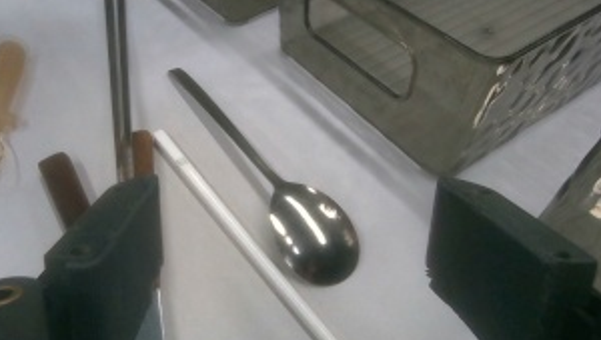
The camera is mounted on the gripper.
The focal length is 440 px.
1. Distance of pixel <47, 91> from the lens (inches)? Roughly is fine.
Its depth is about 11 in.
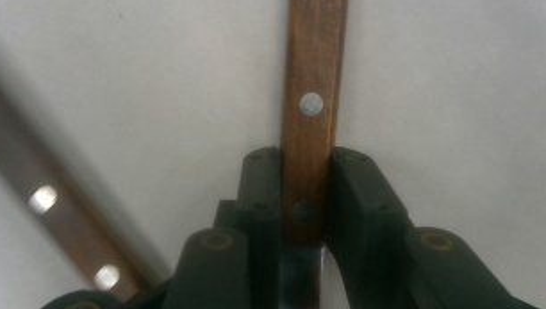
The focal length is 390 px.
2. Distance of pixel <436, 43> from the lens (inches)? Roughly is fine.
Its depth is about 4 in.
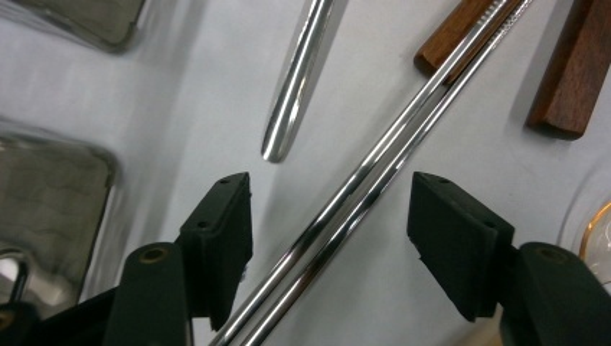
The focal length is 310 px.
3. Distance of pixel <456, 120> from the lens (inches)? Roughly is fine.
Its depth is about 5 in.
